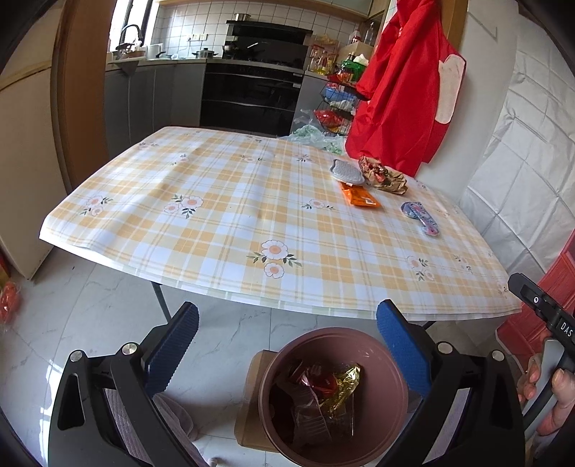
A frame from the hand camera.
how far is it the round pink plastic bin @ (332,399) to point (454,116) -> That's roughly 97.4 cm.
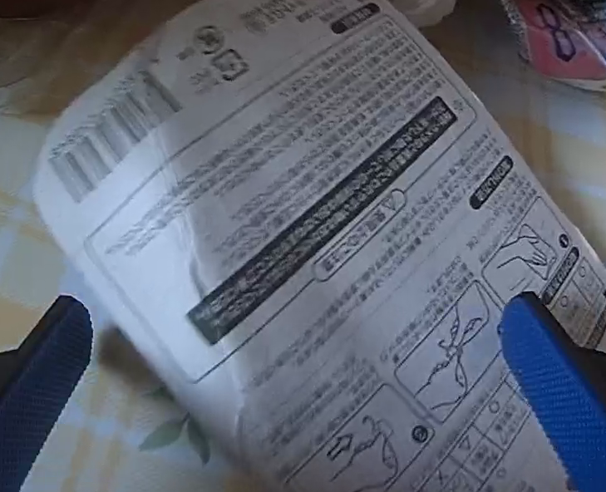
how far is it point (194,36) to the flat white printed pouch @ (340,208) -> That's roughly 5.2 cm.
